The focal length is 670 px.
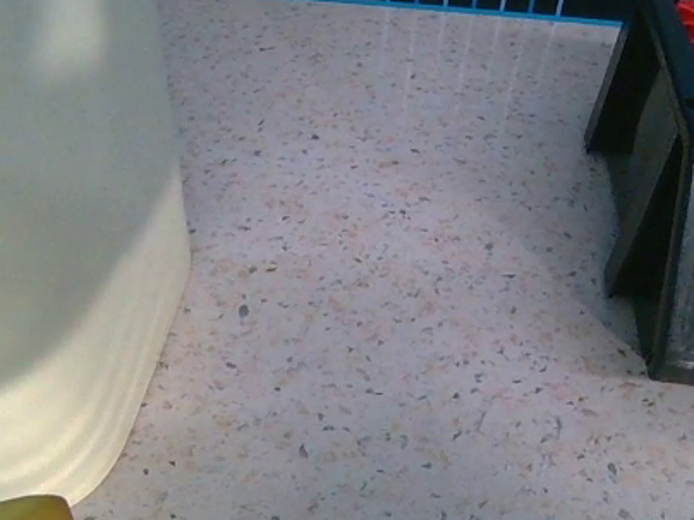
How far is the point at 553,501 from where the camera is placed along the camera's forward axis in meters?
0.18

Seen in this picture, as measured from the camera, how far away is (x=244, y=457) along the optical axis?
0.619 feet

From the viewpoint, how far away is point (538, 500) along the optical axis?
0.18 m

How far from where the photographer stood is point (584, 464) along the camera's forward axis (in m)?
0.19

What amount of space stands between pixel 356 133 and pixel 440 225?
0.07m

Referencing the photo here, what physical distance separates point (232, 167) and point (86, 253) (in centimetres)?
13.7

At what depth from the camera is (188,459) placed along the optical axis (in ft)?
0.62

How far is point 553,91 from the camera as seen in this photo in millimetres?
341

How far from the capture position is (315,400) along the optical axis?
0.666ft

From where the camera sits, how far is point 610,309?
23.2 cm

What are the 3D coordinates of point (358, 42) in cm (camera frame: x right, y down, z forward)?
(0.7, -11.8, 37.0)

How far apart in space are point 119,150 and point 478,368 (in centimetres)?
12.4

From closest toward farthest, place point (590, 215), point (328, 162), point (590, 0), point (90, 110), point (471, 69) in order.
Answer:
1. point (90, 110)
2. point (590, 215)
3. point (328, 162)
4. point (471, 69)
5. point (590, 0)

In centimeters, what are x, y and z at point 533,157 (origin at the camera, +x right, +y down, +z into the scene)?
(8.4, -4.6, 29.9)

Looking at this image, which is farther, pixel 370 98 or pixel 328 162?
pixel 370 98

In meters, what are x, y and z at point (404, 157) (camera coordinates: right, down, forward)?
(0.026, -0.045, 0.295)

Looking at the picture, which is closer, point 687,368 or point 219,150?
point 687,368

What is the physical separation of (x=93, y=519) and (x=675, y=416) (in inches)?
6.78

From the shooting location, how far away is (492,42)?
0.38m

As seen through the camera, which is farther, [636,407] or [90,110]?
[636,407]

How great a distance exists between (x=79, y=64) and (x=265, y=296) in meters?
0.11

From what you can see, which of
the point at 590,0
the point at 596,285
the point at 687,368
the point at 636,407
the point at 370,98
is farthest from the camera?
the point at 590,0

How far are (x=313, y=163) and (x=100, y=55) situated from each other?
14.8 cm
